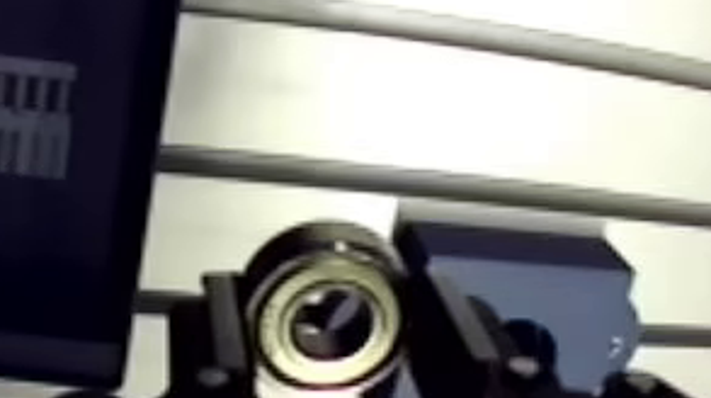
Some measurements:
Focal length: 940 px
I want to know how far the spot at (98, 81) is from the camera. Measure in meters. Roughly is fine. 0.25 meters
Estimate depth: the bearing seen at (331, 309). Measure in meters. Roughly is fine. 0.18 meters
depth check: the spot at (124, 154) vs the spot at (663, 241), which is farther The spot at (663, 241)
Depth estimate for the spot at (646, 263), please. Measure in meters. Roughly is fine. 0.33 meters
